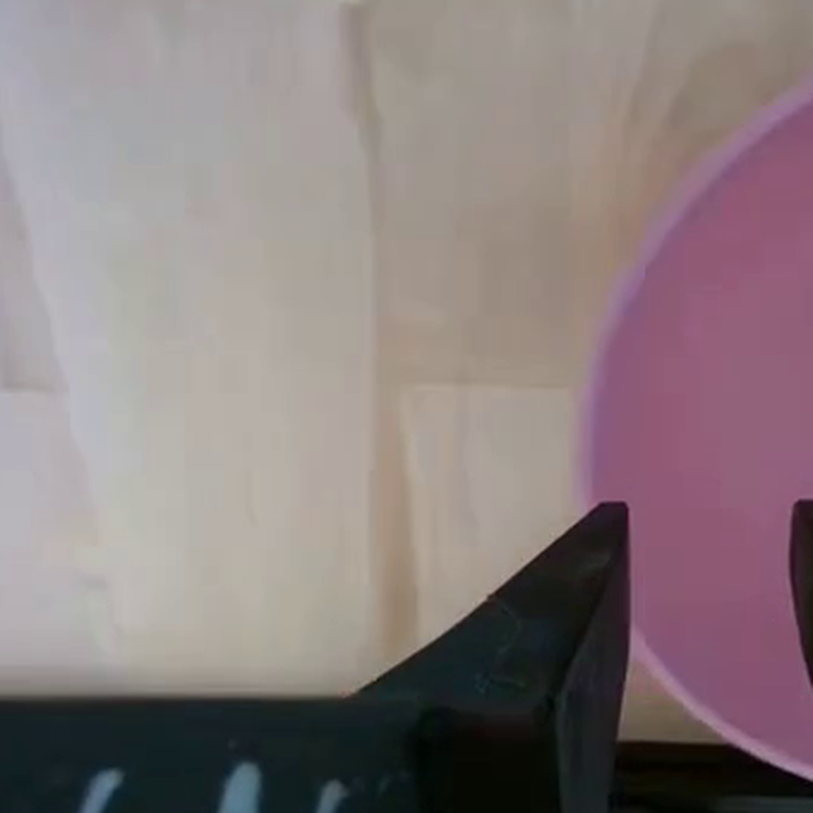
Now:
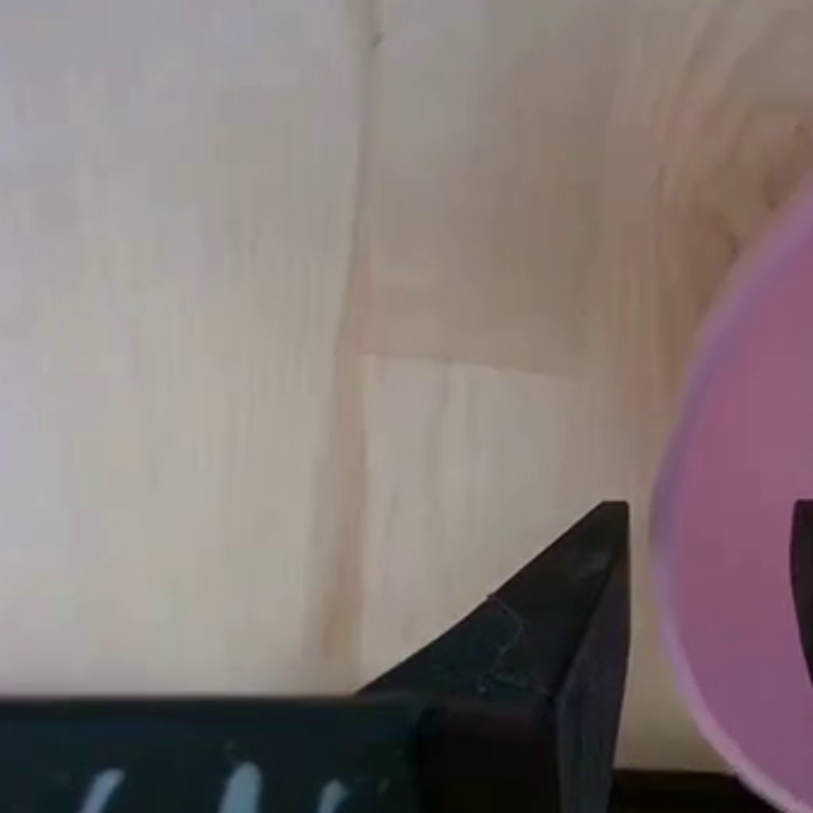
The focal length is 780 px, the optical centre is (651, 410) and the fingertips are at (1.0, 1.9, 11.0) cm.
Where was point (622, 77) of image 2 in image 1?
[575, 128]
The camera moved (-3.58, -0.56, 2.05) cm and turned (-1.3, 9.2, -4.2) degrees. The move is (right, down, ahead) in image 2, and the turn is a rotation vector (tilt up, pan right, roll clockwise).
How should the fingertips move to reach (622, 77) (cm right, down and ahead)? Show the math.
Match in image 1: (575, 128)
Lens distortion: small
With the camera's turn undone = (575, 128) rotated by (1.3, -9.2, 4.2) degrees = (467, 90)
Shift in x = 467 - 622 = -155 px
Pixels from centre = 467 - 651 = -184 px
Depth = (focal length * move right - pixels from centre * move ahead) / shift = (780 * (-3.58) - (-184) * 2.05) / (-155) = (-2792.4 - (-377.2)) / (-155) = -2415.2 / (-155) = 15.6 cm
Right of the camera = (x - centre x) * depth / focal length = (622 - 651) * 15.6 / 780 = -0.6 cm
Down from the camera = (y - centre y) * depth / focal length = (77 - 410) * 15.6 / 780 = -6.7 cm
Offset = (right, down, depth) - fingertips = (-0.6, -6.7, 15.6) - (1.0, 1.9, 11.0) = (-1.6, -8.6, 4.6) cm
Would the fingertips close on that exact spot? no
